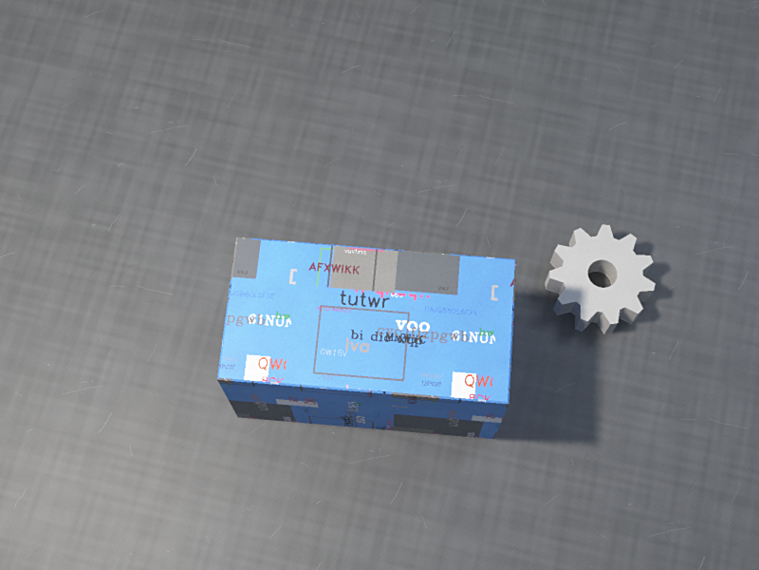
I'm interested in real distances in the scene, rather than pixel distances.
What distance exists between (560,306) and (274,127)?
0.184m

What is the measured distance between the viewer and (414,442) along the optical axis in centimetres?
59.2

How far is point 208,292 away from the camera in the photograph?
2.027 feet

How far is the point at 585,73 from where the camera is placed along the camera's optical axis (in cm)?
65.8

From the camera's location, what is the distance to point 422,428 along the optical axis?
1.912ft

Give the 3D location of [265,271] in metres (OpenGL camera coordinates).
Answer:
(-0.052, 0.006, -0.538)

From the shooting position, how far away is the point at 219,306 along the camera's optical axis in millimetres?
615

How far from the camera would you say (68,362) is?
0.606 meters

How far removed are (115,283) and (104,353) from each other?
0.125ft

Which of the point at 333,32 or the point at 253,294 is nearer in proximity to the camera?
the point at 253,294

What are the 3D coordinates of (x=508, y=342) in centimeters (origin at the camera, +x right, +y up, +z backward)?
(5.7, -2.6, -52.7)

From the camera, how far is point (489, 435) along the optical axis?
0.584 meters

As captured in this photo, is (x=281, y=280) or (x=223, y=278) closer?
(x=281, y=280)

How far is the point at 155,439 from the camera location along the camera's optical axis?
59.3 centimetres

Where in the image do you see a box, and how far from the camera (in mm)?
(368, 337), 528 mm

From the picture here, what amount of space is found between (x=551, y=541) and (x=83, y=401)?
0.799 ft

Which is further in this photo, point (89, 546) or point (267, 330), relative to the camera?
point (89, 546)

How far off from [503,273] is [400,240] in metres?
0.102
